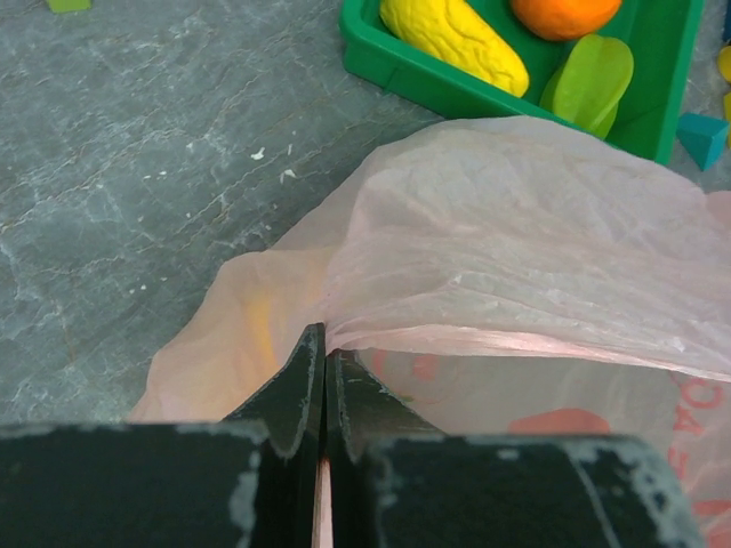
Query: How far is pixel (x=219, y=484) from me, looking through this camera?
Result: 0.031 metres
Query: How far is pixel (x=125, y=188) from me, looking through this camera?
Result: 0.313 metres
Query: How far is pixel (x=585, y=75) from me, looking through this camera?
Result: 0.370 metres
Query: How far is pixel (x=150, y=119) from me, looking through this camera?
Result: 0.324 metres
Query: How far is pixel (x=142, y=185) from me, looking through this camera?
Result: 0.316 metres
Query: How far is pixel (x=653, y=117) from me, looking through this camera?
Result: 0.369 metres
